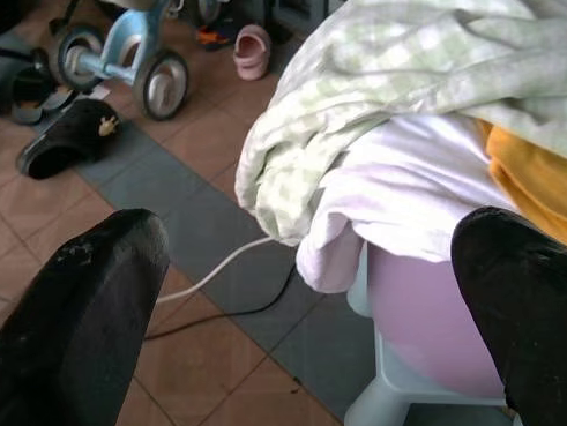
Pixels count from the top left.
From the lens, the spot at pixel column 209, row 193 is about 1.040 meters away.
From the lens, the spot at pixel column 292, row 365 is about 0.847 meters away.
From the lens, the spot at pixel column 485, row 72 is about 0.252 meters away.
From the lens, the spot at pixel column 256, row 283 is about 0.925 meters away.
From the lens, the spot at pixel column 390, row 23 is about 0.311 meters away.
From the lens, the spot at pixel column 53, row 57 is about 1.159 meters away.
